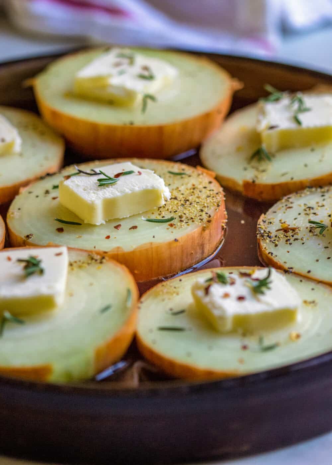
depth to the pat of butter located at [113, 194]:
34.6 cm
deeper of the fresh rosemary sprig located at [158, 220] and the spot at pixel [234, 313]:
The fresh rosemary sprig located at [158, 220]
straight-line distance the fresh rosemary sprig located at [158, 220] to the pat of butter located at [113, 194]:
1.9 cm
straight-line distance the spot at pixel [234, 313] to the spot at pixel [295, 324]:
2.3 cm
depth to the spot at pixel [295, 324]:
30.8 cm
